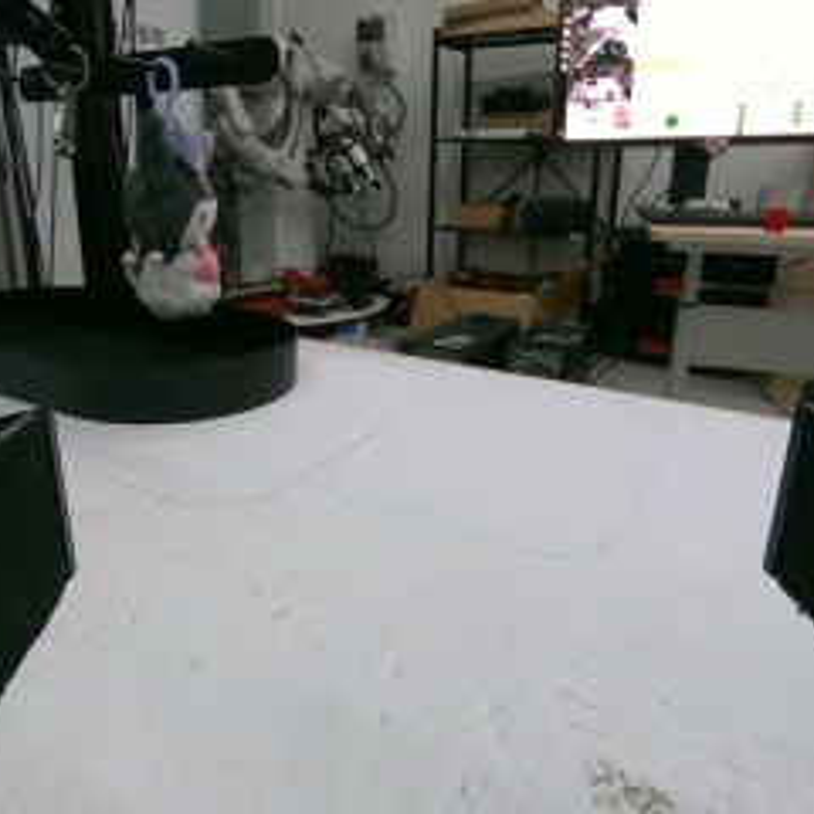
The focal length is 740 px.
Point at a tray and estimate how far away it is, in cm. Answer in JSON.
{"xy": [86, 374], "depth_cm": 38.2}
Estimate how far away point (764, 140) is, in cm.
150.5
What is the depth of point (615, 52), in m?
1.548
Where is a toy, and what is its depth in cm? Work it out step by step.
Location: (171, 205)
Edge pixels: (171, 62), (171, 317)
Size in pixels = 317 − 62 = 255 px
True size ≈ 15.7 cm
Distance = focal length × true size / size in pixels = 740 × 15.7 / 255 = 45.6 cm
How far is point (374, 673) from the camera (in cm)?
20.2
